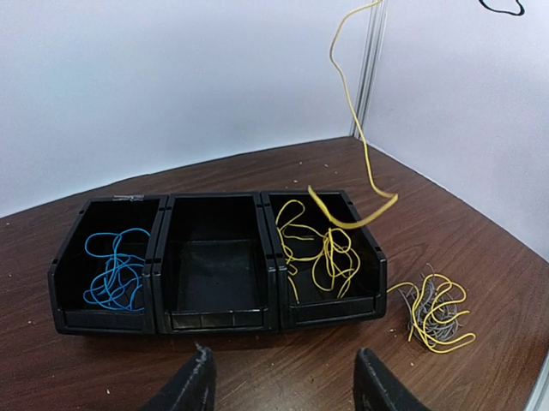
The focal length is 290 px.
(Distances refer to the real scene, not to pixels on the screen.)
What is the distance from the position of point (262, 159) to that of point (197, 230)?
29.9 centimetres

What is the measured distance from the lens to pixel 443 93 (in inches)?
23.75

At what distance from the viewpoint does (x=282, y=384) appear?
250 mm

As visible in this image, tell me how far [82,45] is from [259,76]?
1.265 ft

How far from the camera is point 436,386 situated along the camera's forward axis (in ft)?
0.808

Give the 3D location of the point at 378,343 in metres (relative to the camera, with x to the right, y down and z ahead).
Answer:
(0.110, 0.148, 0.294)

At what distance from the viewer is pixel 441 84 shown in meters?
0.598

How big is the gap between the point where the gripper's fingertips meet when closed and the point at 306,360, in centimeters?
20.8

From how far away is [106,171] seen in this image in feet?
1.719

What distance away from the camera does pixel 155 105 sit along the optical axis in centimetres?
51.5

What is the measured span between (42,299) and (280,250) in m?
0.323

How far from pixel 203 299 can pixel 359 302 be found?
17.8 centimetres

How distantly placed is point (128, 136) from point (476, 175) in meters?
0.791

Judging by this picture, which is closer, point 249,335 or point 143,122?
point 249,335

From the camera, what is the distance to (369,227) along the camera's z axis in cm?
47.1

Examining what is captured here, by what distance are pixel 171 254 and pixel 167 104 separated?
36.4cm

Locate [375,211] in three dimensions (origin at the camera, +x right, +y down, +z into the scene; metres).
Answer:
(0.172, -0.006, 0.514)

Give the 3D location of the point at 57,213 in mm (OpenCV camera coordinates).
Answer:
(-410, -1, 420)

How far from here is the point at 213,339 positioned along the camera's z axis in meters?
0.284

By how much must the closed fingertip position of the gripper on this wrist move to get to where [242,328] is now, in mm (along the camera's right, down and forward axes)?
(-39, 58, 171)

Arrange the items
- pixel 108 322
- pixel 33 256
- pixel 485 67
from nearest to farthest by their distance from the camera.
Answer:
1. pixel 108 322
2. pixel 33 256
3. pixel 485 67

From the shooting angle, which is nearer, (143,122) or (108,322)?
(108,322)

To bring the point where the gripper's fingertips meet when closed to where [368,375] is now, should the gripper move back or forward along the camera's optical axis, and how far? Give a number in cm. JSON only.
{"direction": "back", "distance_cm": 1.8}

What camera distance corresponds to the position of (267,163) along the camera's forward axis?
0.630 meters

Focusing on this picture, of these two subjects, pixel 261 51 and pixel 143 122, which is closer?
pixel 143 122

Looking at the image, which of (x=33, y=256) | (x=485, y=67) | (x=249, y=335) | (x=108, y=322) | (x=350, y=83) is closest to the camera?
(x=108, y=322)

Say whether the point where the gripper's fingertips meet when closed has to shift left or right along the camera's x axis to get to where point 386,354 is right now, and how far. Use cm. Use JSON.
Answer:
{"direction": "right", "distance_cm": 11.5}
